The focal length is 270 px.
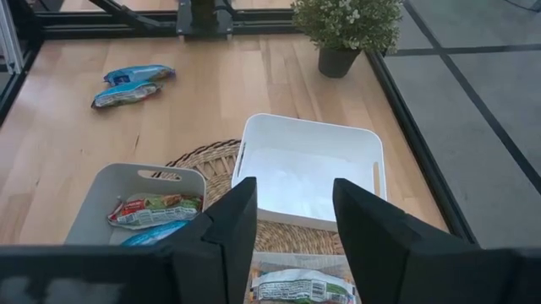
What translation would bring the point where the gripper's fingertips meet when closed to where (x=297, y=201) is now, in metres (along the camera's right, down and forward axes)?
(0.032, 0.058, 0.313)

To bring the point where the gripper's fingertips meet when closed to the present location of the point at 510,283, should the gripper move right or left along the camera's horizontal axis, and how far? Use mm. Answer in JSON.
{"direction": "right", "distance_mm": 23}

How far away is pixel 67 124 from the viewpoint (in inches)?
18.85

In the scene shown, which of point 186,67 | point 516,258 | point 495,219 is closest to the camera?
point 516,258

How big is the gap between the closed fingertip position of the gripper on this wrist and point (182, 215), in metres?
0.302

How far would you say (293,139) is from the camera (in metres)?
0.436

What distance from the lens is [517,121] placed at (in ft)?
6.224

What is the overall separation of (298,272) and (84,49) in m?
0.627

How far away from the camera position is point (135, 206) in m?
0.370

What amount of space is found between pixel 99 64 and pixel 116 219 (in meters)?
0.374

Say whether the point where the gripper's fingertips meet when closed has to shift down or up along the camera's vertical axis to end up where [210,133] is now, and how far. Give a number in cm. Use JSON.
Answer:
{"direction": "up", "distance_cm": 5.2}

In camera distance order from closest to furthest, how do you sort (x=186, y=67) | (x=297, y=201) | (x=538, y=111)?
(x=297, y=201)
(x=186, y=67)
(x=538, y=111)

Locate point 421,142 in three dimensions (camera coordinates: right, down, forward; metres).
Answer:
(0.277, -0.017, 0.499)

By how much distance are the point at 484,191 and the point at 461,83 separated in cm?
94.3

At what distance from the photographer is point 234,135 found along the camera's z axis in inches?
19.27

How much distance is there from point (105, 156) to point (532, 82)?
2939mm

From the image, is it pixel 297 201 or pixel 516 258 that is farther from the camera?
pixel 297 201

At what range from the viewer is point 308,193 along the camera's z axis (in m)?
0.430

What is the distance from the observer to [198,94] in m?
0.539

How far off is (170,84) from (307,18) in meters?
0.291

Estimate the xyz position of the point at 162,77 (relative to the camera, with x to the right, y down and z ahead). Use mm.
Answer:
(-217, -151, 552)

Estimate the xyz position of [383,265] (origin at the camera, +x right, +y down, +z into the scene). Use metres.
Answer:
(0.029, 0.029, 0.070)

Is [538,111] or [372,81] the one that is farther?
[538,111]

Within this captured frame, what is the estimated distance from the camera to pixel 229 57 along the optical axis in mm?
604

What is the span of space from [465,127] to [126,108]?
6.777ft

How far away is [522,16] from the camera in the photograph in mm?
2683
